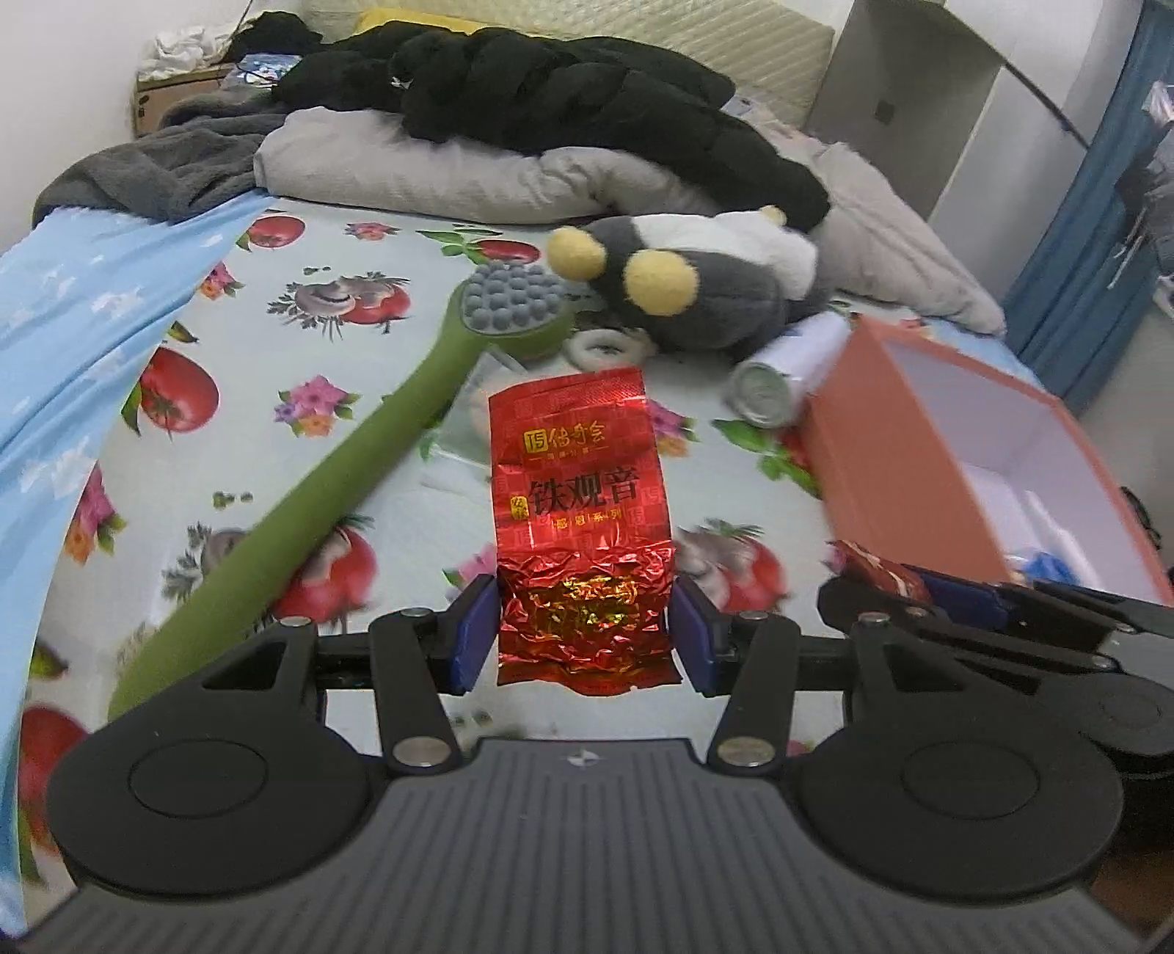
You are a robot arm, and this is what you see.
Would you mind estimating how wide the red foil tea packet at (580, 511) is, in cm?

~5.2 cm

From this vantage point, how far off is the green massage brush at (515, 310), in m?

~0.396 m

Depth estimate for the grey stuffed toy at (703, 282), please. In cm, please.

~39.2 cm

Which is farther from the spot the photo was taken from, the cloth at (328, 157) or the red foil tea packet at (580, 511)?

the cloth

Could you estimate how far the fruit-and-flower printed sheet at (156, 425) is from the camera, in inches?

~10.5 in

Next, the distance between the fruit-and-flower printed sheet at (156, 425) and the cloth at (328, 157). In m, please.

~0.435 m

